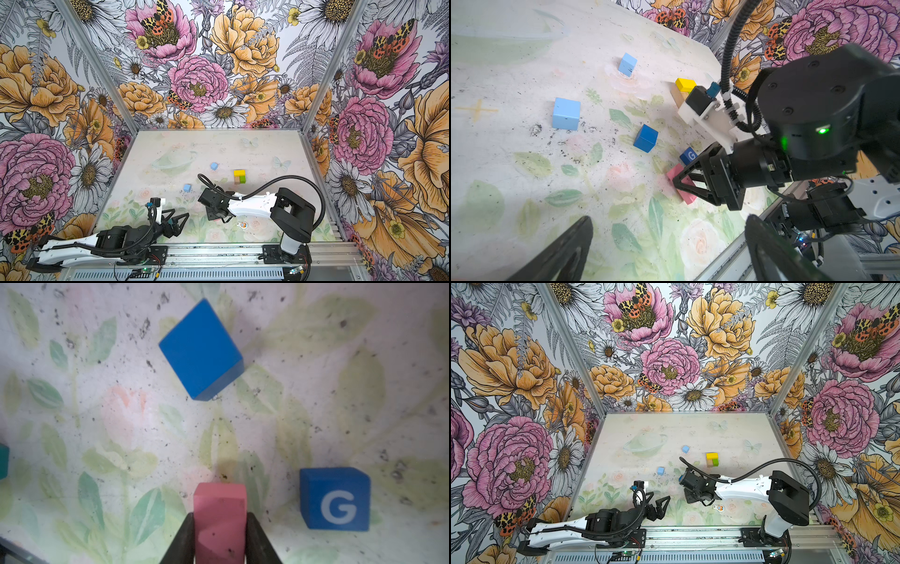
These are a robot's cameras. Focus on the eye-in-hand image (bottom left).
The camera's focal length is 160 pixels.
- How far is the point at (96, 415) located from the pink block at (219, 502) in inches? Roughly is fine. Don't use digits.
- four inches
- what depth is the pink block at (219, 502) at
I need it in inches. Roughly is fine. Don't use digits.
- three inches
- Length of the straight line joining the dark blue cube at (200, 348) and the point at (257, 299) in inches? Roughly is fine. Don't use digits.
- two inches
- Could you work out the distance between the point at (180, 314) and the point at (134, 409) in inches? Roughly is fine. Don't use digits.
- three inches
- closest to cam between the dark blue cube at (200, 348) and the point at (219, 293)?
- the dark blue cube at (200, 348)
